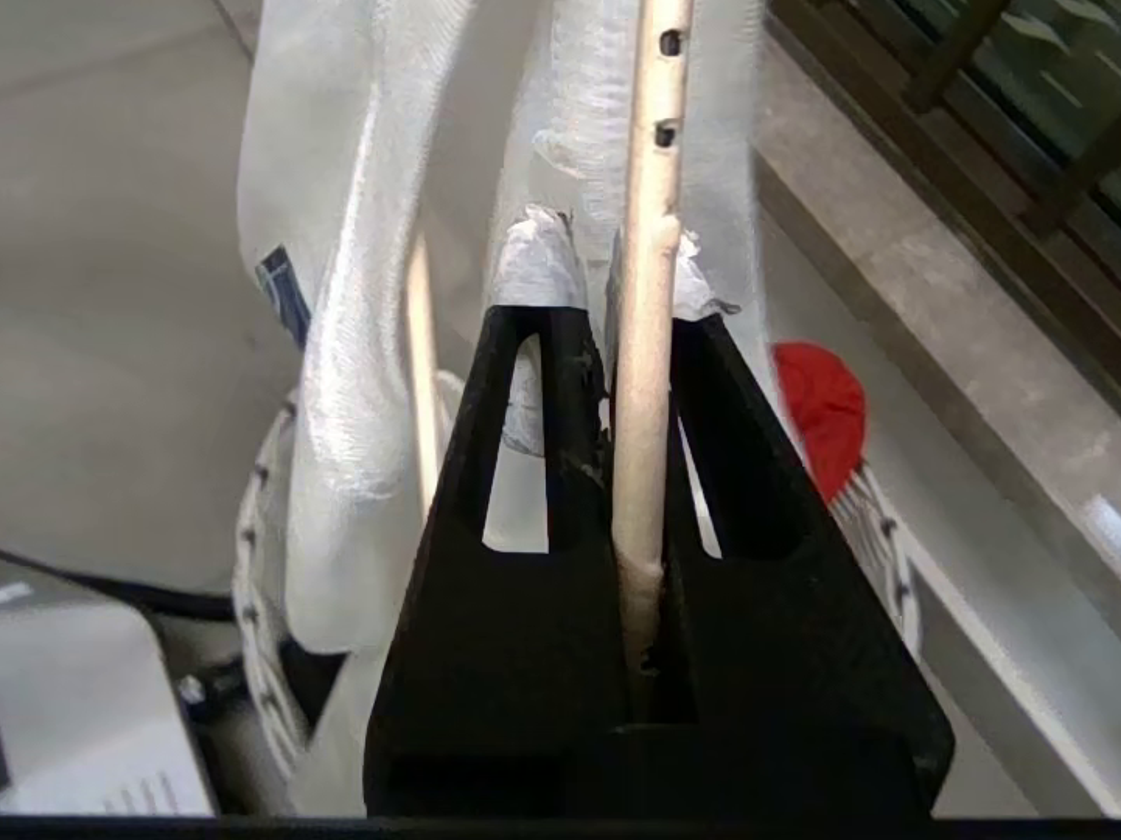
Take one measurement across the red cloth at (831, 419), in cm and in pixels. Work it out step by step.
Real span ~ 7.9 cm
Edges: (805, 343), (851, 475)
Span in the image = sqrt((851 - 805)**2 + (475 - 343)**2) = 140 px
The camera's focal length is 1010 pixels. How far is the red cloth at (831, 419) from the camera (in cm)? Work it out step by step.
Distance from the camera = focal length * real span / span in the image = 1010 * 7.9 / 140 = 57.0 cm
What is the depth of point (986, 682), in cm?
82.0
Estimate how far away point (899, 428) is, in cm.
80.7
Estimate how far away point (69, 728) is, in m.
0.543
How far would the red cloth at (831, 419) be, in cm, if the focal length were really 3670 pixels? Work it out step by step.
Distance from the camera = focal length * real span / span in the image = 3670 * 7.9 / 140 = 207.1 cm
